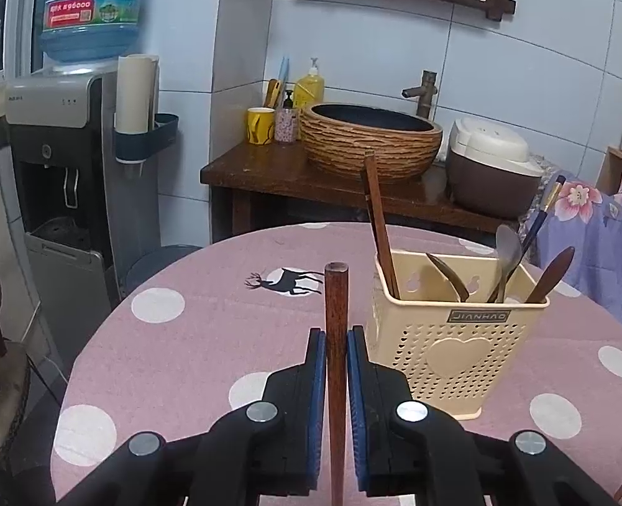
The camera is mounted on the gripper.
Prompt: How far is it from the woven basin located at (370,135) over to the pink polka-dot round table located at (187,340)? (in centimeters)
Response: 62.1 centimetres

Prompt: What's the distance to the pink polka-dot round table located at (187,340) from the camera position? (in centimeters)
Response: 41.5 centimetres

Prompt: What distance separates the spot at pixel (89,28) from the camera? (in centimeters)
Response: 62.7 centimetres

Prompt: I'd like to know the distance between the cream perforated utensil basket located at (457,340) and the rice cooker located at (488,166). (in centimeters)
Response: 60.0 centimetres

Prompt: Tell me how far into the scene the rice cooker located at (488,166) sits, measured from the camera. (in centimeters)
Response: 75.1 centimetres

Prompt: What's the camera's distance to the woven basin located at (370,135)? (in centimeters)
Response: 83.2 centimetres

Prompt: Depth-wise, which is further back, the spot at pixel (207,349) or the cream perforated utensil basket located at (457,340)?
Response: The spot at pixel (207,349)

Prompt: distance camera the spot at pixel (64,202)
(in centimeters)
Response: 80.8 centimetres

